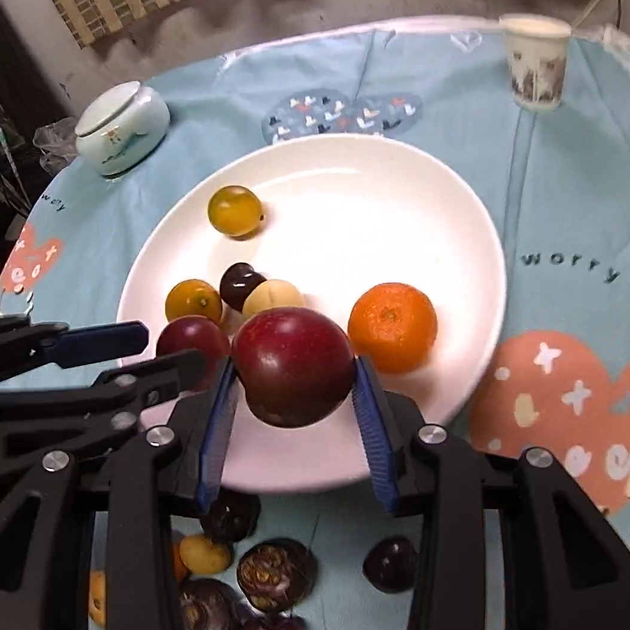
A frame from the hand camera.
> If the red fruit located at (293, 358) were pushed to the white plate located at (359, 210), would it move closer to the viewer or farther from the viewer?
farther
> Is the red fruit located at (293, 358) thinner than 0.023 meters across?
No
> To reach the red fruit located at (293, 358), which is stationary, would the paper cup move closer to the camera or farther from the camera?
closer
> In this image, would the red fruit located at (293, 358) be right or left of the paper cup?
left
